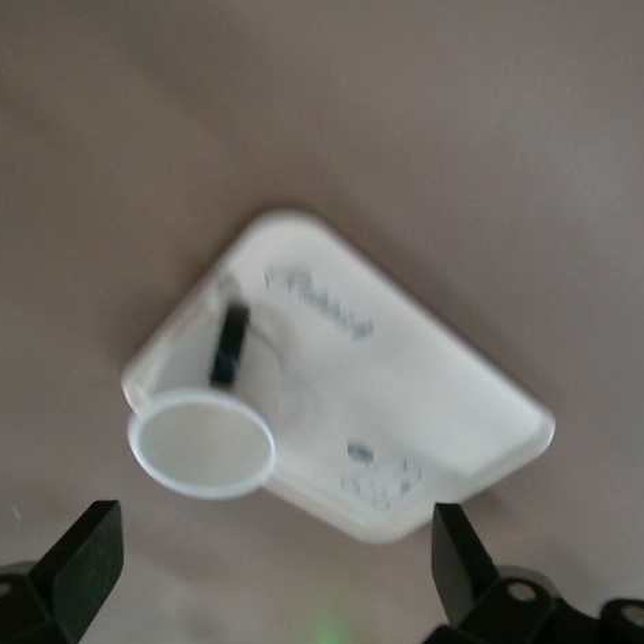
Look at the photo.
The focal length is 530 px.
Can I get the width of the cup? Tell me briefly.
My estimate is 8 cm.
how big is the cup lengthwise
Tell me briefly.
Somewhere around 12 cm.
What's the distance to the cup from the camera position? Tell me briefly.
Around 38 cm.
